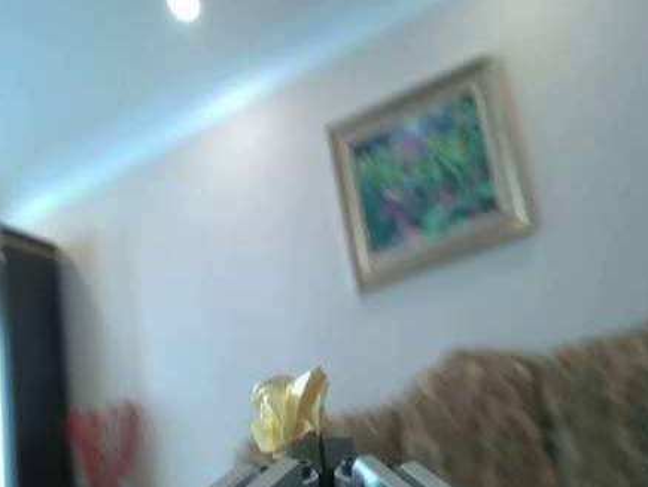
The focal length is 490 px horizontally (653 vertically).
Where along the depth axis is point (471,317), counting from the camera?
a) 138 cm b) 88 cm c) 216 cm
c
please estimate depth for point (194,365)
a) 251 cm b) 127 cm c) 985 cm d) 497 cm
a
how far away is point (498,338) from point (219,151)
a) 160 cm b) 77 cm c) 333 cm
a
